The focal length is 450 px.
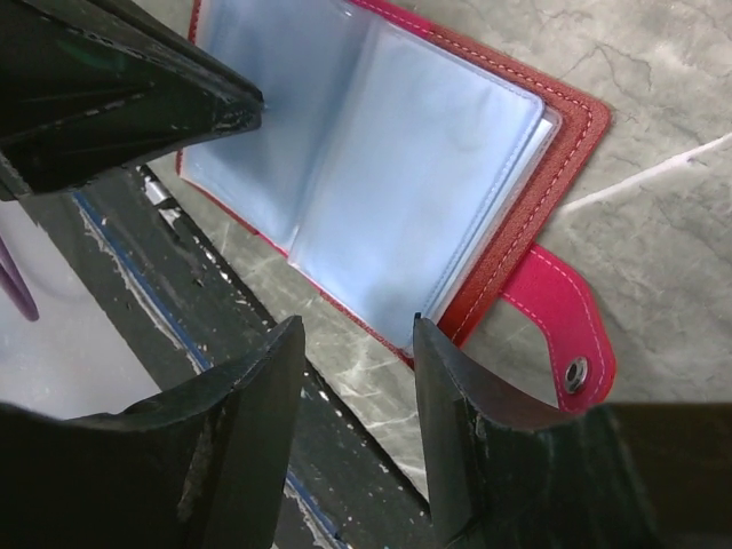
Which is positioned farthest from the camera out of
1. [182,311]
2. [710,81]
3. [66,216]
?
[66,216]

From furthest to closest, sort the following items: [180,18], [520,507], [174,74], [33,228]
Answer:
[33,228] → [180,18] → [174,74] → [520,507]

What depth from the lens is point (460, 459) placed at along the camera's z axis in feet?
0.23

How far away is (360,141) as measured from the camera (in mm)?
154

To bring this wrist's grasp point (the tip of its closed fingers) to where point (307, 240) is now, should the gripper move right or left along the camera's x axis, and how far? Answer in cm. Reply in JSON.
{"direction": "left", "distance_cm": 2.1}

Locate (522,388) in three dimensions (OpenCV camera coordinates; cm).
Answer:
(5.0, 4.0, 15.3)

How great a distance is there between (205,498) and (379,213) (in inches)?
4.32

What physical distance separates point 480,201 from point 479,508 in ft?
0.31

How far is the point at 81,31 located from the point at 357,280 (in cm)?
11.1

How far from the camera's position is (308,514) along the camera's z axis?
23.5cm

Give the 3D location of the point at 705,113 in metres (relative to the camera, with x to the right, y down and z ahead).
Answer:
(0.080, -0.038, 0.107)

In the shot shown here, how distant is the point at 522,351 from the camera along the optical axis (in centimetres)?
14.9

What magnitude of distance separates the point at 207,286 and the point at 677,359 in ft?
0.67

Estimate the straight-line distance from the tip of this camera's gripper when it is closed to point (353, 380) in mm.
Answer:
54

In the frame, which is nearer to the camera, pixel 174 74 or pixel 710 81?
pixel 710 81

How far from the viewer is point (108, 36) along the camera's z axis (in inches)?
4.80

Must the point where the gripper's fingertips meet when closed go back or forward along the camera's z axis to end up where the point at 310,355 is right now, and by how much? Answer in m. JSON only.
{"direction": "forward", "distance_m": 0.058}

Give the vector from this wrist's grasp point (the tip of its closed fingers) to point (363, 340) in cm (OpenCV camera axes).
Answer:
(0.1, 1.0, 3.7)

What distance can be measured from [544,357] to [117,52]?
15.9cm

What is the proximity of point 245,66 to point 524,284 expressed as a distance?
0.428 feet

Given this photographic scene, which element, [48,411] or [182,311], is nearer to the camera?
[182,311]

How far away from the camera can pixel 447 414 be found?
8.1 cm

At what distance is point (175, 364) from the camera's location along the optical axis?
0.867ft

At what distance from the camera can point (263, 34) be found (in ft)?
0.54

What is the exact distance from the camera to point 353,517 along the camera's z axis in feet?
0.72

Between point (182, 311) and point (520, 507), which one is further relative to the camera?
point (182, 311)

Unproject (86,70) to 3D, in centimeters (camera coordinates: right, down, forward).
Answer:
(-8.3, -5.8, 12.8)
